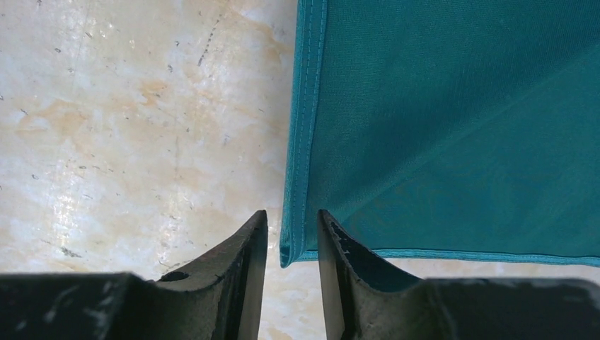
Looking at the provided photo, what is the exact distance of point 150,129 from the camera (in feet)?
0.506

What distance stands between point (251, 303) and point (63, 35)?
137 mm

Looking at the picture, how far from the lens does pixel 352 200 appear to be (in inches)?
7.02

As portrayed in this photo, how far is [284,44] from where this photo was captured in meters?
0.135

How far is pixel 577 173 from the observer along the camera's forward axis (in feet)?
0.570

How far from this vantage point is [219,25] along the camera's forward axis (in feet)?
0.426

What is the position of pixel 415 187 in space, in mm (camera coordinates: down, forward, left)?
(9, 175, -66)

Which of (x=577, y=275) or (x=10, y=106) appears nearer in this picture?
(x=10, y=106)

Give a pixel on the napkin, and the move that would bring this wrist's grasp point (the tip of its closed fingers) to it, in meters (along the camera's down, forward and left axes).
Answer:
[460,127], offset (-0.043, 0.006, -0.086)

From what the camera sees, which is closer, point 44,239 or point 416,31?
point 416,31

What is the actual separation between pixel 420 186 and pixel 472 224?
0.164 ft

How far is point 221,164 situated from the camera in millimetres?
166

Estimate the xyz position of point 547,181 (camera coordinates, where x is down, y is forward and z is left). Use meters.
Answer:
(0.006, 0.176, -0.144)

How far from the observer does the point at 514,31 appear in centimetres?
13.2

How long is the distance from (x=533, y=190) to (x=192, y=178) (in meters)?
0.199

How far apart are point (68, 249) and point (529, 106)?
0.282 meters

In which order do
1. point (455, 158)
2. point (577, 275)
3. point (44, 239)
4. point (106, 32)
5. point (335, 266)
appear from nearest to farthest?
point (335, 266) → point (106, 32) → point (455, 158) → point (44, 239) → point (577, 275)

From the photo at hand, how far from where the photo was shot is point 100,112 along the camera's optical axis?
149 mm
